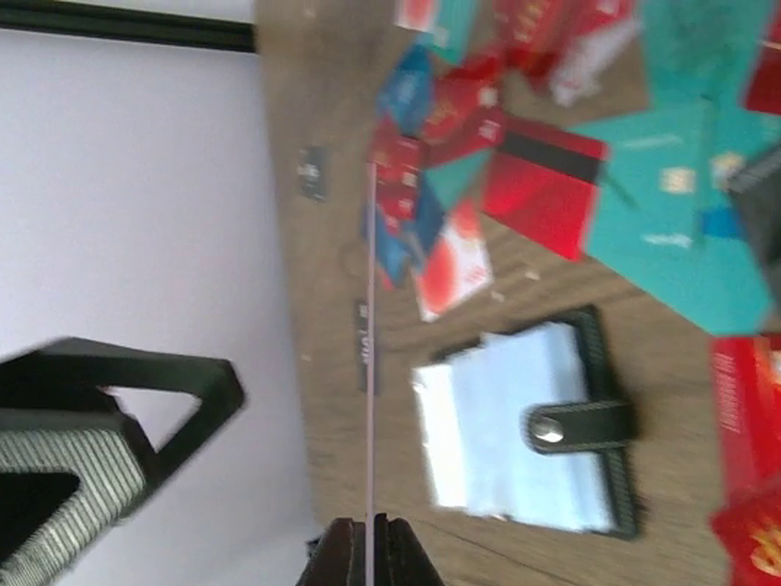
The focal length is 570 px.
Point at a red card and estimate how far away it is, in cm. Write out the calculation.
Location: (543, 189)
Endpoints: (529, 235), (557, 130)
Size in the image = sqrt((557 - 529)^2 + (235 - 130)^2) = 109 px
Physical size ≈ 5.2 cm
Depth = focal length * physical size / size in the image = 570 * 5.2 / 109 = 27.2 cm
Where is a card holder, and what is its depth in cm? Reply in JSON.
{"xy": [601, 425], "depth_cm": 23.3}
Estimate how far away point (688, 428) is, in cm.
21.9
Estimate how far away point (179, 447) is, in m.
0.175
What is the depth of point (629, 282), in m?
0.238
